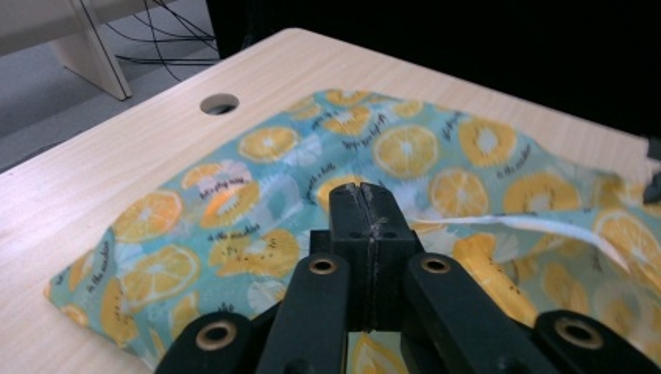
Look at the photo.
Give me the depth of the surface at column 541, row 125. ~42.3 cm
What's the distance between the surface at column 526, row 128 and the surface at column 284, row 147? ~31.2 cm
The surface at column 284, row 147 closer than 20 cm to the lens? nope
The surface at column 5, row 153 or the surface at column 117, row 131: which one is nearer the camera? the surface at column 117, row 131
